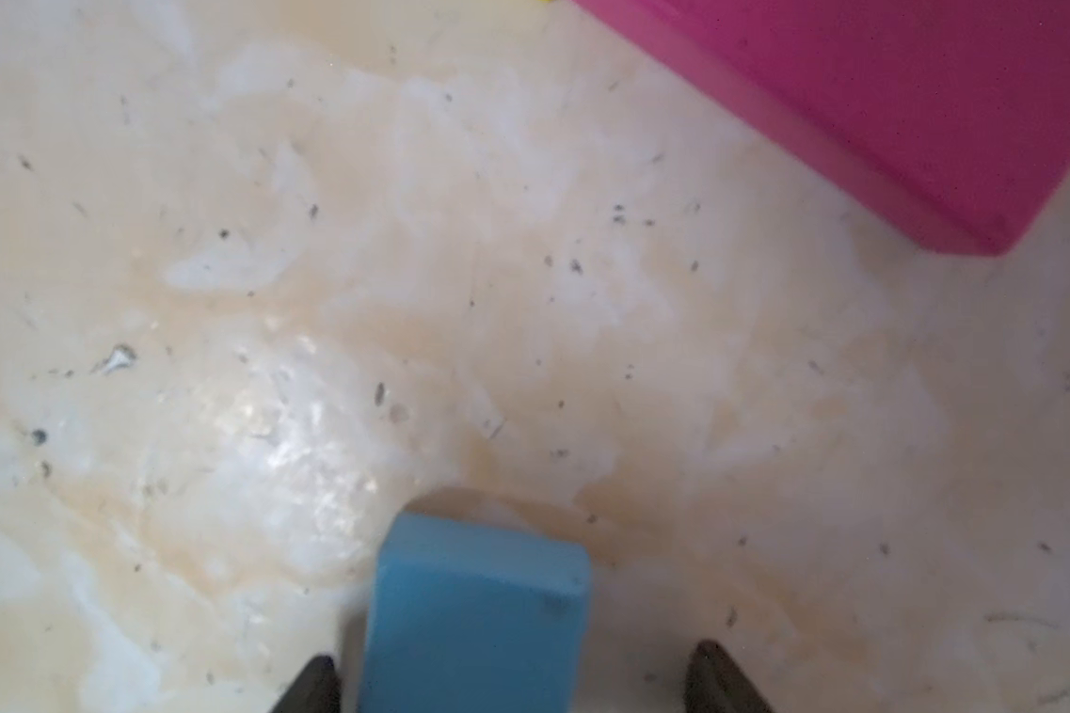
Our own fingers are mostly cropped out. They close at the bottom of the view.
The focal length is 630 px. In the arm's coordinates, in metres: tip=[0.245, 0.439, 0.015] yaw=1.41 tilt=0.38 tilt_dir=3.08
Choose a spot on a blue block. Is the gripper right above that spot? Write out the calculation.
Blue block: pixel (467, 704)
Spot straight below the gripper: (497, 705)
Gap right in the image ≈ -0.003 m
Gap up in the image ≈ 0.007 m
Image right, in the arm's axes = (cos(yaw), sin(yaw)) = (cos(1.41), sin(1.41)) = (0.160, 0.987)
Image up, in the arm's axes = (-sin(yaw), cos(yaw)) = (-0.987, 0.160)
Move = gap right × image right + gap up × image up = -0.003 × (0.160, 0.987) + 0.007 × (-0.987, 0.160) = (-0.007, -0.002) m
Target = tip + move = (0.245, 0.439) + (-0.007, -0.002) = (0.238, 0.437) m
Length of the move = √((-0.007)² + (-0.002)²) = 0.007 m
Lined up (within 0.02 m)? 0.007 < 0.02, so yes
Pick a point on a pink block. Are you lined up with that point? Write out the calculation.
Pink block: pixel (857, 10)
Spot straight below the gripper: (497, 705)
Gap right in the image ≈ 0.040 m
Gap up in the image ≈ 0.086 m
Image right, in the arm's axes = (cos(yaw), sin(yaw)) = (cos(1.41), sin(1.41)) = (0.160, 0.987)
Image up, in the arm's axes = (-sin(yaw), cos(yaw)) = (-0.987, 0.160)
Move = gap right × image right + gap up × image up = 0.040 × (0.160, 0.987) + 0.086 × (-0.987, 0.160) = (-0.078, 0.053) m
Target = tip + move = (0.245, 0.439) + (-0.078, 0.053) = (0.167, 0.492) m
Length of the move = √((-0.078)² + 0.053²) = 0.094 m
Lined up (within 0.02 m)? 0.094 ≥ 0.02, so no
